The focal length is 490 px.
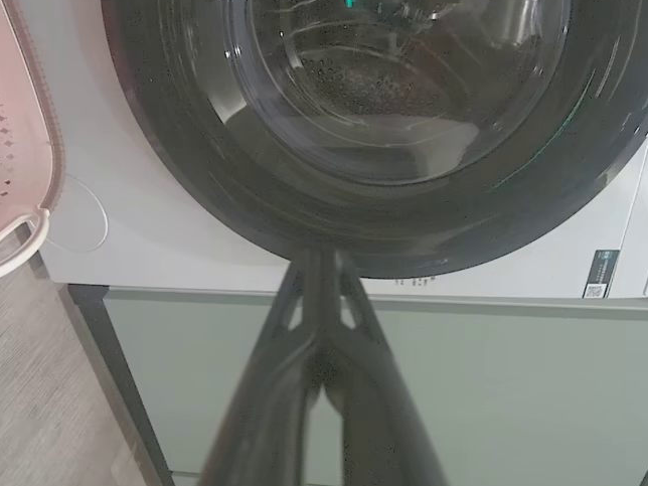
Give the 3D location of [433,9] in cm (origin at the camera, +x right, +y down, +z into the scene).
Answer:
(10.1, -21.7, 45.1)

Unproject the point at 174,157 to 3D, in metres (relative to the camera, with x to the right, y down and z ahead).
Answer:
(-0.146, -0.085, 0.487)

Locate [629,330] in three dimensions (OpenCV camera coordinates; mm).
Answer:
(382, 109, 602)

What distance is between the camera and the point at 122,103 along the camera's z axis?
52.1 centimetres

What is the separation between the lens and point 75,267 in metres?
0.66

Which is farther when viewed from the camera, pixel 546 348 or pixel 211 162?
pixel 546 348

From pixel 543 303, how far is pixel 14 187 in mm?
609

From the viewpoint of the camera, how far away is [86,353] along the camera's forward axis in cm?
81.9

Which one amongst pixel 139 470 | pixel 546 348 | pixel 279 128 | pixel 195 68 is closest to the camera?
pixel 195 68

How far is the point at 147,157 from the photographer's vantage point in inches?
21.72

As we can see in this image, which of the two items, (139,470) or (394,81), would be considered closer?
(394,81)

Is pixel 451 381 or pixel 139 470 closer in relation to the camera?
pixel 451 381

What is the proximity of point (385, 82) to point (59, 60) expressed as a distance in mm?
335

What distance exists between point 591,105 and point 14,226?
54.0 centimetres

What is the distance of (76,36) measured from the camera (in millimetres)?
489

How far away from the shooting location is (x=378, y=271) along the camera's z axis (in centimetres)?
54.0

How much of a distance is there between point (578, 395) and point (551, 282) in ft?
0.71

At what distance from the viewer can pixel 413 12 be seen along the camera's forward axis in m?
0.46

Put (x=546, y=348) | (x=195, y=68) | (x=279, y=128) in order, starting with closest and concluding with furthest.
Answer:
(x=195, y=68), (x=279, y=128), (x=546, y=348)

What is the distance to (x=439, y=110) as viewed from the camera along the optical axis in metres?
0.48

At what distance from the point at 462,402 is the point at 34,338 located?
0.62 metres

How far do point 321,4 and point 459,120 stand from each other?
17.5 centimetres

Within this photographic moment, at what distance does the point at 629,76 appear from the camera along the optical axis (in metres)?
0.40
